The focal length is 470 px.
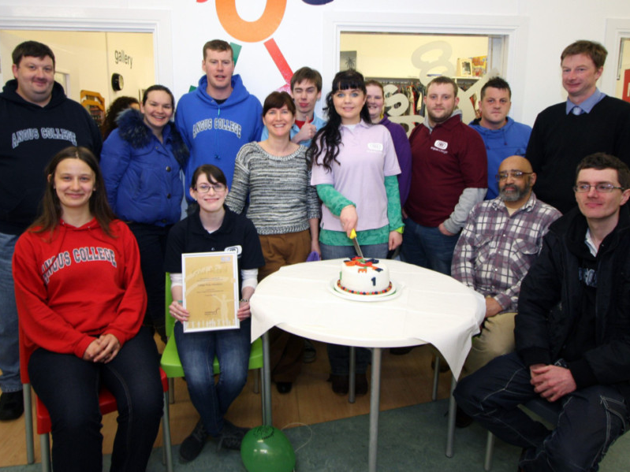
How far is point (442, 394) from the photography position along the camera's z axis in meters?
2.68

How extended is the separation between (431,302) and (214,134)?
1689mm

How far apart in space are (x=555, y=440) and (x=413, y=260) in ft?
4.87

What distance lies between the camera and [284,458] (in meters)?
1.88

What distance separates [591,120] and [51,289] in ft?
8.81

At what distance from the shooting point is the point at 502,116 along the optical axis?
2977 millimetres

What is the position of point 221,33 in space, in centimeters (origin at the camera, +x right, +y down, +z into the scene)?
(-63, -138, 322)

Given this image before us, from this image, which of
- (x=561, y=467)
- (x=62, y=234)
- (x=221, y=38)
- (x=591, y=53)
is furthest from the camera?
(x=221, y=38)

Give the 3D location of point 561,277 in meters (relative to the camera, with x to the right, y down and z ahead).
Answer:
(1.00, 0.17, 1.90)

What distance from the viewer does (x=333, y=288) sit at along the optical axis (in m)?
1.92

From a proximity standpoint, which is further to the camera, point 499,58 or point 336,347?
point 499,58

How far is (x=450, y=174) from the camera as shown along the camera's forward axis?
274 centimetres

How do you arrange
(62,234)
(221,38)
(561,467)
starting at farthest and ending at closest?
(221,38) > (62,234) > (561,467)

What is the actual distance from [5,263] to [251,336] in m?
1.49

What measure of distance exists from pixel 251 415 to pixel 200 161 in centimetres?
148

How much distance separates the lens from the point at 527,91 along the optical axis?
3452 mm

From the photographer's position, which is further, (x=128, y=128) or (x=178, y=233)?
(x=128, y=128)

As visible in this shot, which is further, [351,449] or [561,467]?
[351,449]

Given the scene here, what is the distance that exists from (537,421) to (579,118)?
159 cm

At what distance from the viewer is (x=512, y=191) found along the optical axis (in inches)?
90.9

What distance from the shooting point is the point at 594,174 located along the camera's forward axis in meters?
1.78

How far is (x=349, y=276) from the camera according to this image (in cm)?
187

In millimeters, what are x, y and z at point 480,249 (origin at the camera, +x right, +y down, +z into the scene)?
(856, 69, 2427)
